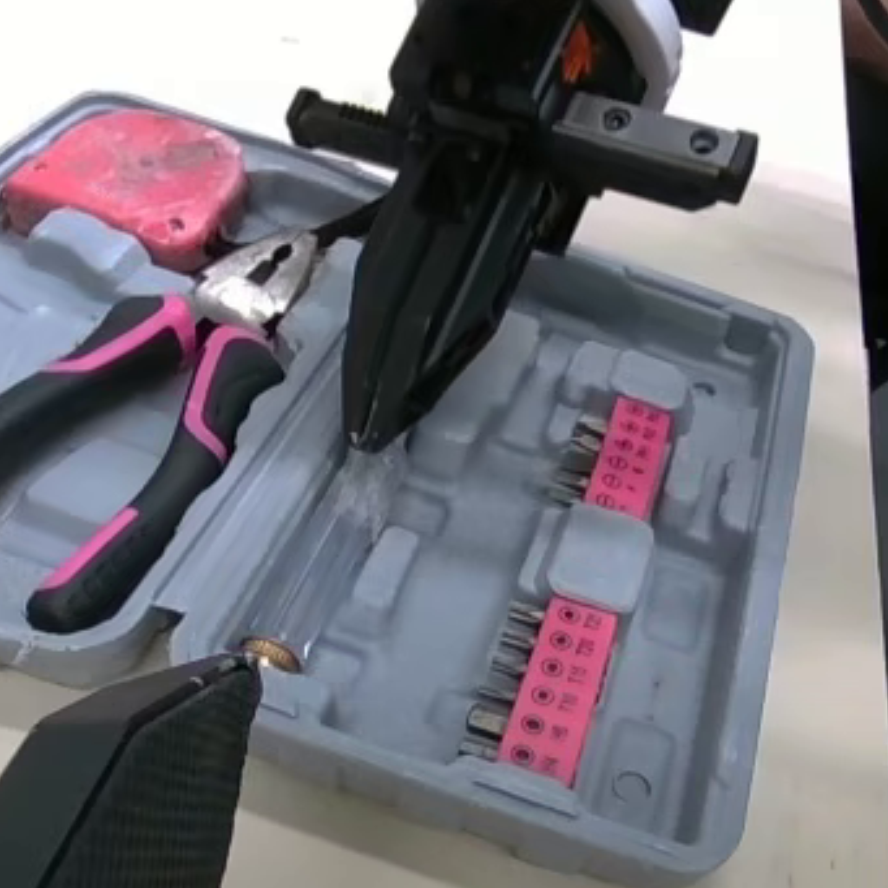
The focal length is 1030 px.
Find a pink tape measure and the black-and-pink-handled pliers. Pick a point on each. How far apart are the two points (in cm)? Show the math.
Pink tape measure: at (126, 188), depth ≈ 29.4 cm
Black-and-pink-handled pliers: at (173, 490), depth ≈ 23.0 cm
Offset across the image ≈ 10.0 cm
Depth offset = 29.4 - 23.0 = 6.4 cm
Straight-line distance = sqrt(offset across the image^2 + depth offset^2) = sqrt(10.0^2 + 6.4^2) = 11.9 cm
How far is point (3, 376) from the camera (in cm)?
24.9
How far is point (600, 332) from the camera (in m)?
0.314
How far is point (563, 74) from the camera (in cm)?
21.4
